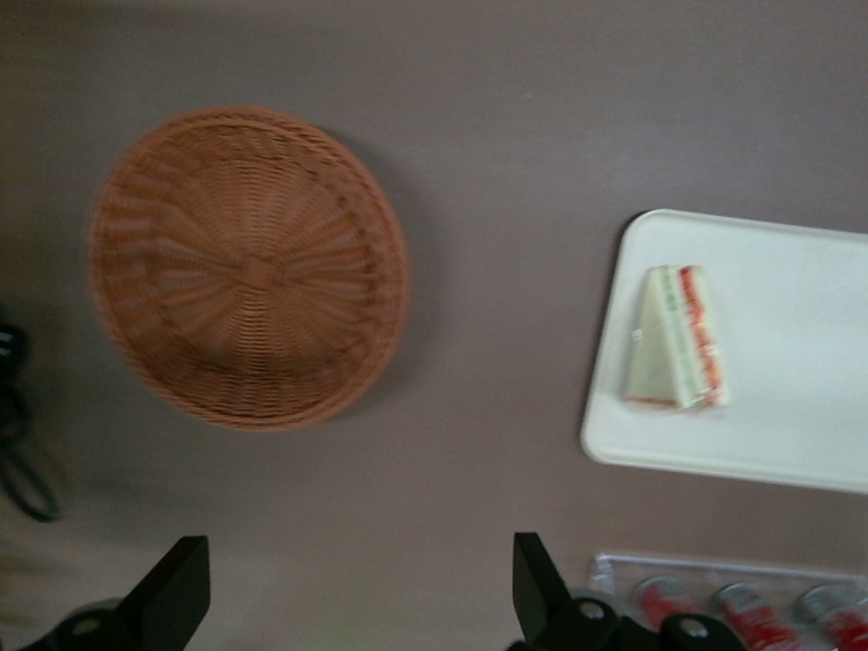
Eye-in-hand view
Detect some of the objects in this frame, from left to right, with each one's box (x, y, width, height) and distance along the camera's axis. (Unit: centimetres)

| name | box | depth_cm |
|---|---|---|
| brown wicker basket | [90, 107, 320, 323] | 50.9 |
| white tray | [582, 210, 286, 282] | 52.1 |
| red soda can | [636, 575, 61, 56] | 58.8 |
| red soda can | [712, 583, 94, 68] | 58.2 |

